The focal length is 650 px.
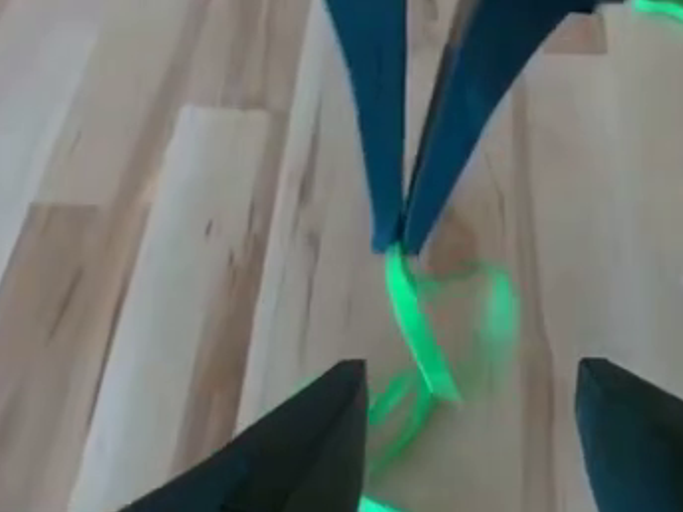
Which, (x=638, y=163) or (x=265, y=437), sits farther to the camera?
(x=638, y=163)

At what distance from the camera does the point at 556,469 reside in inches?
7.28

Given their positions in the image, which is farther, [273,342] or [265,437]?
[273,342]

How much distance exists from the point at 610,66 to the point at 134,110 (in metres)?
0.197

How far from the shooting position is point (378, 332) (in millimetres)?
212

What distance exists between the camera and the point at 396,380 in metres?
0.203

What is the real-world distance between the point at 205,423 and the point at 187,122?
12.2 cm

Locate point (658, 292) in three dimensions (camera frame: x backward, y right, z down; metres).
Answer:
(-0.212, 0.110, 0.013)

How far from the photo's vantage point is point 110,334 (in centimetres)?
21.8

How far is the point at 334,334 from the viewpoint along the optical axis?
0.698 feet

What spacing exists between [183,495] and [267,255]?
169mm

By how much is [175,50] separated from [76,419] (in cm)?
15.7

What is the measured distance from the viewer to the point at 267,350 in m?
0.212

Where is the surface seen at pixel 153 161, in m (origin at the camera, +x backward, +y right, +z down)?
(-0.253, -0.069, -0.035)

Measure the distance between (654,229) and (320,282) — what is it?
0.123 m

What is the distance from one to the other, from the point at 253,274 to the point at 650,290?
13.8 cm

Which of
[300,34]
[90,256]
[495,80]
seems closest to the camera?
[495,80]

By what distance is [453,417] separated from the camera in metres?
0.196

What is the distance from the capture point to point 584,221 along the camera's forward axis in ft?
0.748

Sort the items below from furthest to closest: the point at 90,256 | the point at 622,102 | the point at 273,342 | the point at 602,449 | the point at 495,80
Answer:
the point at 622,102 > the point at 90,256 > the point at 273,342 > the point at 495,80 > the point at 602,449

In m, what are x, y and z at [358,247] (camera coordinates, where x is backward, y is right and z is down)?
(-0.229, 0.007, -0.003)

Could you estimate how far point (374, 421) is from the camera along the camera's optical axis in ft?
0.645

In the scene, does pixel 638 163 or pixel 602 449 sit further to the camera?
pixel 638 163
